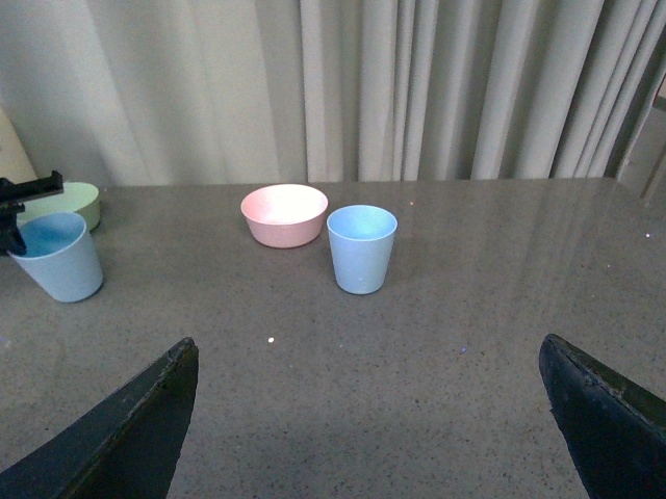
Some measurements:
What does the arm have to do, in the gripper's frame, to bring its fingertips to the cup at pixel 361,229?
2.4 centimeters right / 15.1 centimeters down / 36.5 centimeters forward
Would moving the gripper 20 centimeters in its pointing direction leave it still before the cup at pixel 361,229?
yes
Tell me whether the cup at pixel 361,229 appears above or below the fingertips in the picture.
above
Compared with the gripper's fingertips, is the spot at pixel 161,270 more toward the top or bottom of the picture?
top
